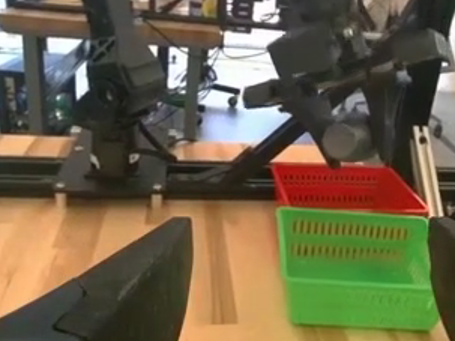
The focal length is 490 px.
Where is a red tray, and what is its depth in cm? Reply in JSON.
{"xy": [316, 187], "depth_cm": 60.2}
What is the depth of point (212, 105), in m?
3.32
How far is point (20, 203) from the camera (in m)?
0.55
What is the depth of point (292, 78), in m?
0.38
